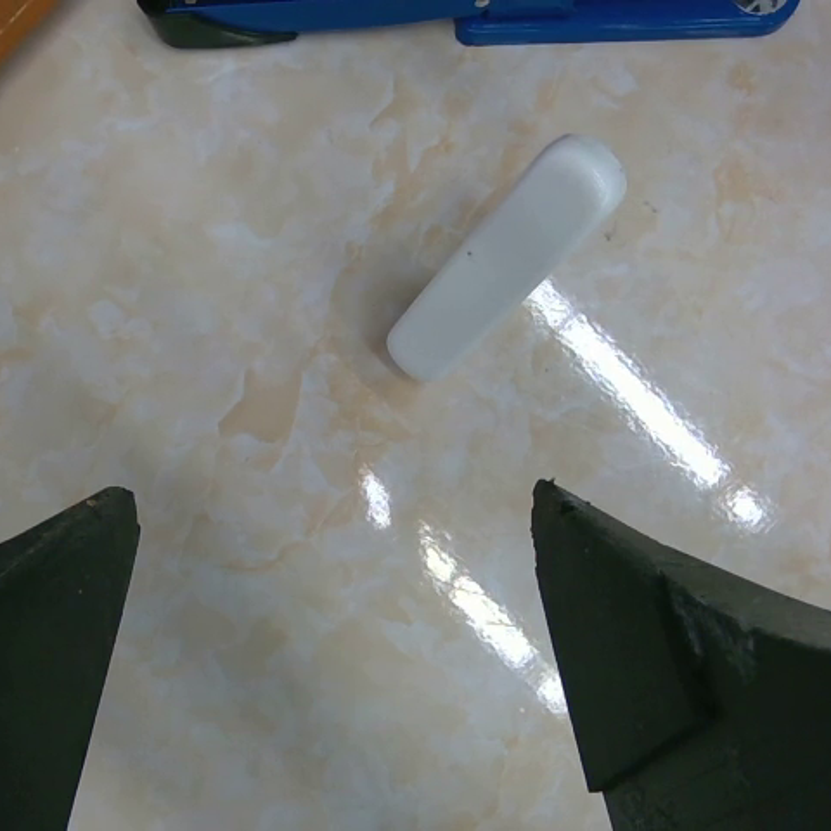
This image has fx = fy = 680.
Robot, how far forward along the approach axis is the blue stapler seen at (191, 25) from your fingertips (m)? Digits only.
0.229
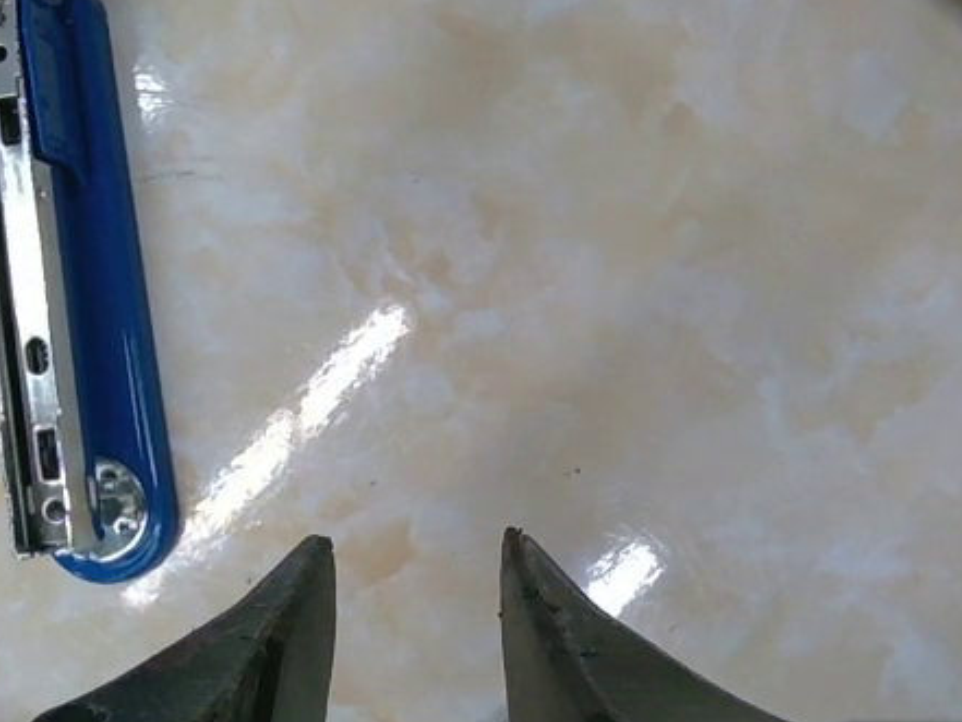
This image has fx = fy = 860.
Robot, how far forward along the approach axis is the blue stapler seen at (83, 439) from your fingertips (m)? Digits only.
0.054
